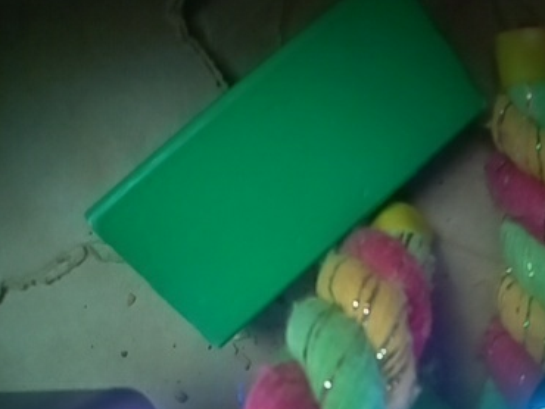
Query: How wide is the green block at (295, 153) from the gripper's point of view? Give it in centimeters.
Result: 2.8
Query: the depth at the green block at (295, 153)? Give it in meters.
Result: 0.076
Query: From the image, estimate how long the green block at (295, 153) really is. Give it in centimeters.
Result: 6.1
